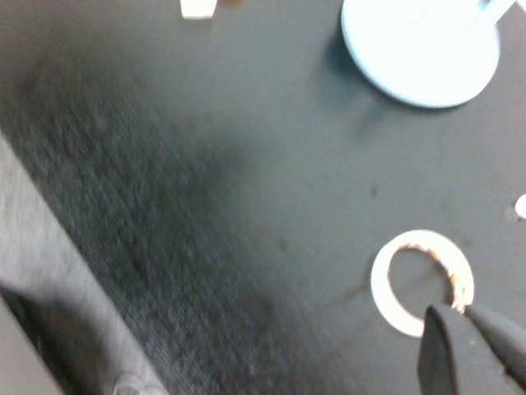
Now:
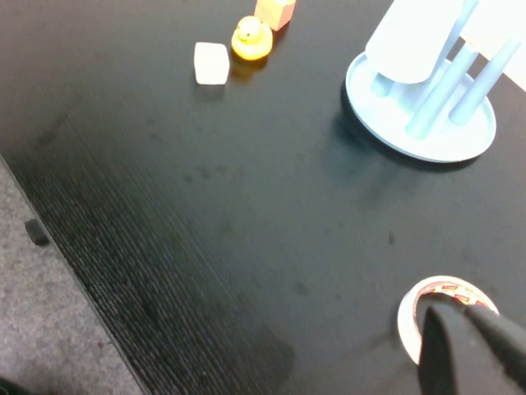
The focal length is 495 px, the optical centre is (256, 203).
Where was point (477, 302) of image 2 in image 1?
[449, 255]
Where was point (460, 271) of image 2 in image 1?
[437, 224]
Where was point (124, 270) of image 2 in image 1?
[114, 229]
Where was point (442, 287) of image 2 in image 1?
[417, 243]
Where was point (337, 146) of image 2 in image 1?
[328, 88]
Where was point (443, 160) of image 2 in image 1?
[433, 105]
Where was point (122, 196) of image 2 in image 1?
[108, 150]
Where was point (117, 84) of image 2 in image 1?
[96, 18]
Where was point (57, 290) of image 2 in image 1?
hidden
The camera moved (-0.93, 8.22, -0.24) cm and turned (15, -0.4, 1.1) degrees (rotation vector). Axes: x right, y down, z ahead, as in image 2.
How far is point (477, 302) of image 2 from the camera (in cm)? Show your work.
Same point in image 1: (449, 255)
Lens distortion: small
Corrected for the turn = (449, 255) rotated by (-15, 0.4, -1.1) degrees = (468, 389)
Disparity in y = 389 − 302 = 87 px
Pixels from centre = 389 − 203 = 186 px
Depth = (focal length × move down − pixels from centre × move ahead) ÷ disparity = (495 × 8.22 − 186 × (-0.24)) ÷ 87 = (4068.9 − (-44.64)) ÷ 87 = 4113.54 ÷ 87 = 47.3 cm
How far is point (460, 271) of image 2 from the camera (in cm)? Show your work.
Same point in image 1: (437, 224)
Lens distortion: small
Corrected for the turn = (437, 224) rotated by (-15, 0.4, -1.1) degrees = (451, 355)
Disparity in y = 355 − 271 = 84 px
Pixels from centre = 355 − 203 = 152 px
Depth = (focal length × move down − pixels from centre × move ahead) ÷ disparity = (495 × 8.22 − 152 × (-0.24)) ÷ 84 = (4068.9 − (-36.48)) ÷ 84 = 4105.38 ÷ 84 = 48.9 cm
